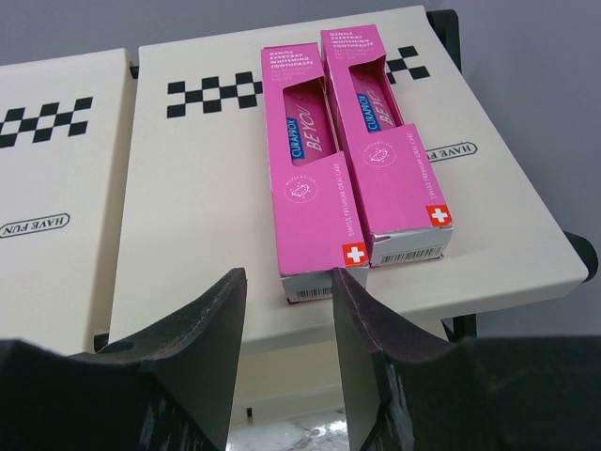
Sliding the pink carton at pixel (406, 215) straight sideways out of the frame, which way is the shorter trip, right or left?
Answer:
Right
If this photo were rotated 180 degrees, would the pink carton at pixel (406, 215) end up left of centre?
Answer:
Yes
